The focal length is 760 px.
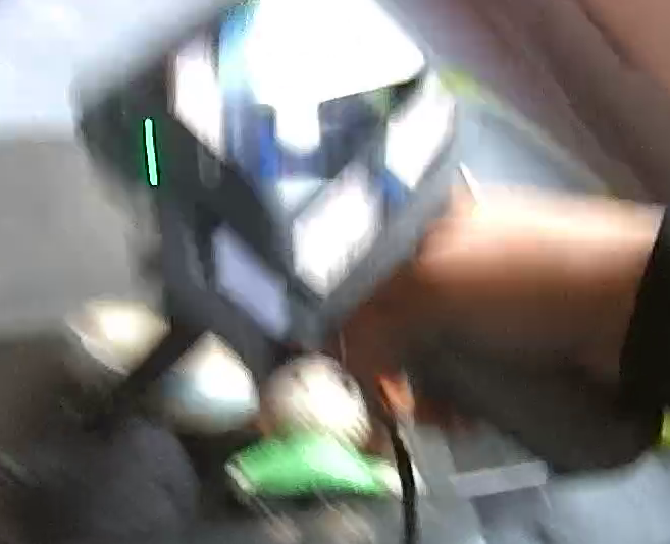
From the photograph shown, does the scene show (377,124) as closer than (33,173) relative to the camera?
Yes

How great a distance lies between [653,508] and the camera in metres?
0.47

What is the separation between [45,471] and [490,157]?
463 millimetres

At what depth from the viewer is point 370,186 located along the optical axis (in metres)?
0.21

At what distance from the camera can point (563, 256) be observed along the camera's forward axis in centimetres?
21.7

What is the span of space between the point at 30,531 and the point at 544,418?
27.7cm

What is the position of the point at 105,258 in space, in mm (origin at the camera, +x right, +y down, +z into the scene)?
(-151, -12, 487)

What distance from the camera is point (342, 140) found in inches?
8.21

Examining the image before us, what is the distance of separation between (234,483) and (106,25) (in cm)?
45.9

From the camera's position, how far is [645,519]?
0.46m

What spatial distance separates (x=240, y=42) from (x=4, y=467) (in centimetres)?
28.6

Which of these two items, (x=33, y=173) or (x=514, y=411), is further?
(x=33, y=173)

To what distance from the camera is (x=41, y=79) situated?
0.59 metres

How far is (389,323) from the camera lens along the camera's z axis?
9.05 inches

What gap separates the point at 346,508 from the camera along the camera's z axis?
1.412ft

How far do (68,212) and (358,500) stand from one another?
275 mm

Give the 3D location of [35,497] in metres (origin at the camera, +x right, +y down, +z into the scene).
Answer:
(-0.162, 0.116, 0.370)

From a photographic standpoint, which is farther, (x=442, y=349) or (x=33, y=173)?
(x=33, y=173)

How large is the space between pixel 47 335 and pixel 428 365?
28.8cm

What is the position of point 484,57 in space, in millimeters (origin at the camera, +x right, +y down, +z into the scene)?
(160, -239, 800)

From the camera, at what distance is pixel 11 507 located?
0.36 m
